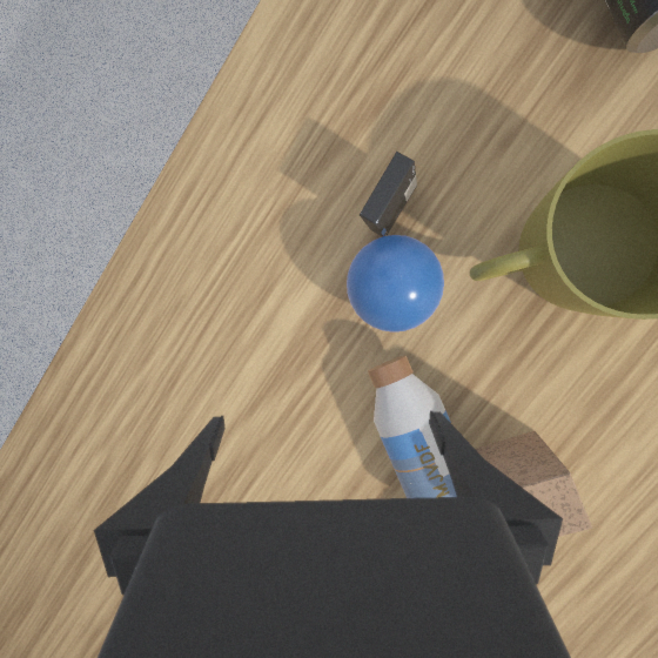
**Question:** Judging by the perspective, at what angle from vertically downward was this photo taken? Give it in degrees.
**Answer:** 13°

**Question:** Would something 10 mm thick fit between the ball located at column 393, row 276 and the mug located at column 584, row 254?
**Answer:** yes

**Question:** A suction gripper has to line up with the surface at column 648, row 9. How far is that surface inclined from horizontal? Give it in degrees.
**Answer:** 64°

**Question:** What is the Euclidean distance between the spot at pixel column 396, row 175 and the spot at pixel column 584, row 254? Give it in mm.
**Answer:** 145 mm

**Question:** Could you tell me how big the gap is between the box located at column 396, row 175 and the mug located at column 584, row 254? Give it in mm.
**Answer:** 65 mm

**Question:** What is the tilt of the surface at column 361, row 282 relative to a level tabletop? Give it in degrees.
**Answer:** 37°

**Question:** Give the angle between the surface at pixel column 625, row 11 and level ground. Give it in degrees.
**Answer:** 85°

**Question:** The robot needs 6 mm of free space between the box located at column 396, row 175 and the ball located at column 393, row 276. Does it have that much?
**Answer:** no

